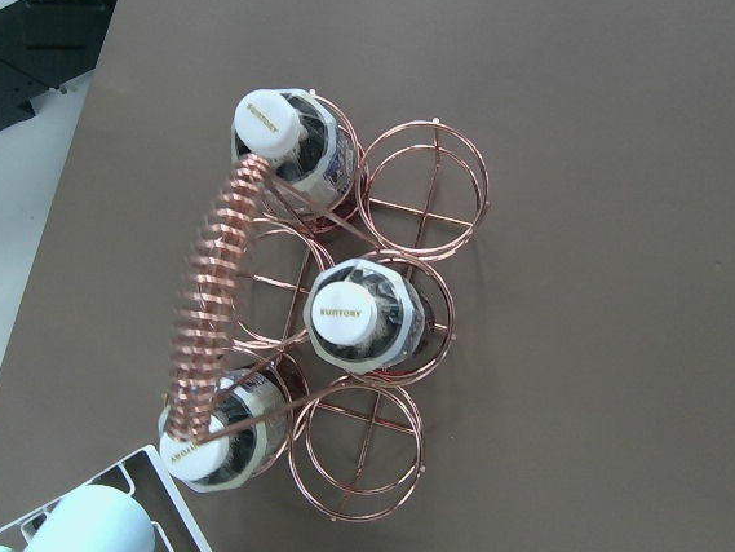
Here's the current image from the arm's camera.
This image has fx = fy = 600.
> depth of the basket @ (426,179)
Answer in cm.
around 50.5 cm
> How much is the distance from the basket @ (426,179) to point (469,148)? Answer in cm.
around 4.4 cm
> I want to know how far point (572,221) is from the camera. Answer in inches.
around 19.3 in
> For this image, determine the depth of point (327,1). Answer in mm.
around 522 mm
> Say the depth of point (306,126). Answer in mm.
around 322 mm
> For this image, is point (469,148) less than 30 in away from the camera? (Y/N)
Y
